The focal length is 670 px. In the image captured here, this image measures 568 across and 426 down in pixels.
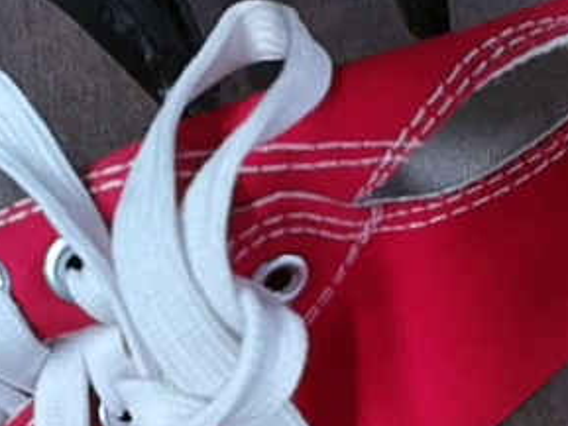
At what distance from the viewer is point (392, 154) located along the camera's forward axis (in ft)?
0.326

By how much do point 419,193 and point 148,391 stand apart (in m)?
0.057

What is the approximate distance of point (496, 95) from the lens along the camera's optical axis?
0.346ft

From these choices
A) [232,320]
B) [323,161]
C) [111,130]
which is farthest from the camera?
[111,130]

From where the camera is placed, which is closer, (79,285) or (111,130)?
(79,285)

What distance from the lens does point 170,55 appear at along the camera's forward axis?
0.335ft

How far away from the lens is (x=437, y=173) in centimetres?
10.9

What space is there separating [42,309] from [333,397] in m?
0.047

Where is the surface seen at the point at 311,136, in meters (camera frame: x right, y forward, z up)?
(0.004, 0.094, 0.011)

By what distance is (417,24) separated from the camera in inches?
4.13

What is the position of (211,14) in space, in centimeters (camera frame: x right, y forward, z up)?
(-1.8, 16.7, 5.1)

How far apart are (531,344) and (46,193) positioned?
3.14 inches

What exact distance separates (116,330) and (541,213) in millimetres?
72

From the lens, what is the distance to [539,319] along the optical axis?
0.347 feet

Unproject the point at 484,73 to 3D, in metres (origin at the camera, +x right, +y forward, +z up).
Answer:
(0.031, 0.100, 0.022)

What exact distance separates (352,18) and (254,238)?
9.6cm

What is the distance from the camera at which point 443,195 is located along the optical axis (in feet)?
0.368

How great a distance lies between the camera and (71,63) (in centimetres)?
16.0

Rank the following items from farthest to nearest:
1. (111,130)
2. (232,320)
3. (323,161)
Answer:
(111,130)
(323,161)
(232,320)

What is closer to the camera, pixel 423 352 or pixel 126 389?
pixel 126 389

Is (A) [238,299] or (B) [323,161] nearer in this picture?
(A) [238,299]

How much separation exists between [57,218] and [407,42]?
0.113 meters

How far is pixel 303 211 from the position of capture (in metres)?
0.097
